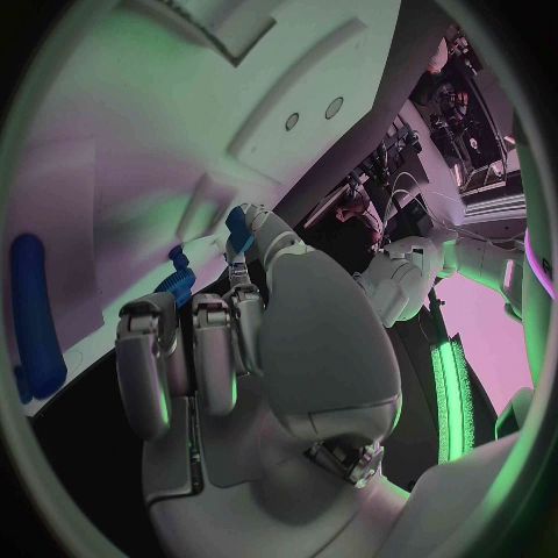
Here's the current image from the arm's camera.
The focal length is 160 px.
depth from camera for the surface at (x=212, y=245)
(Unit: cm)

The surface at (x=212, y=245) sits about 18.8 cm away.

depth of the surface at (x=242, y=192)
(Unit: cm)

The depth is 13.1 cm.

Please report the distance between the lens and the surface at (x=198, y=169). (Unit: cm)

About 8.1 cm from the camera.

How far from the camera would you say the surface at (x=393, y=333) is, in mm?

I'd say 1822 mm.

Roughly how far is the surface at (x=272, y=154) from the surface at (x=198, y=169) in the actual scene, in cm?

It's about 6.0 cm.

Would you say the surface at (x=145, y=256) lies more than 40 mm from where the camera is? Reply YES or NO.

YES

